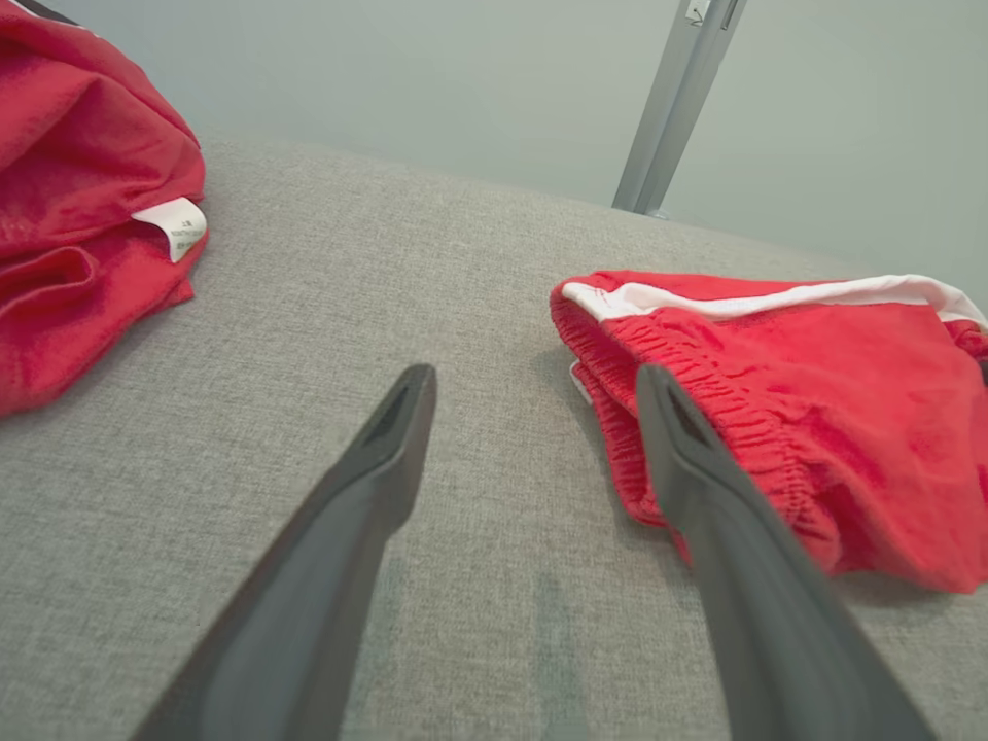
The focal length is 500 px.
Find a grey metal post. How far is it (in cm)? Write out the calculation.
Location: (675, 102)
Edge pixels: (649, 91), (700, 112)
Size in the image = √((700 − 649)² + (112 − 91)²) = 55 px
True size ≈ 6.9 cm
Distance = focal length × true size / size in the image = 500 × 6.9 / 55 = 62.7 cm
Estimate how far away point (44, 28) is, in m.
0.166
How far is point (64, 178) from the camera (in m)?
0.176
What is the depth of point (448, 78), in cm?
58.7
